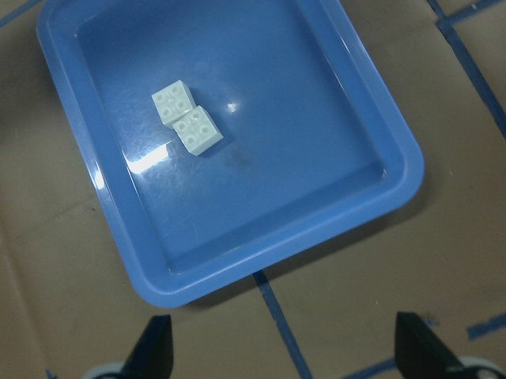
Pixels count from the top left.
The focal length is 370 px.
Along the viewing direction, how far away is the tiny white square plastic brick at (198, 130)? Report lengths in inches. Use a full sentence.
The distance between the camera and the tiny white square plastic brick at (198, 130) comes out to 13.1 in.
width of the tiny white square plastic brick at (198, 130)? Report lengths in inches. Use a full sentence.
Edge to edge, the tiny white square plastic brick at (198, 130) spans 1.3 in.
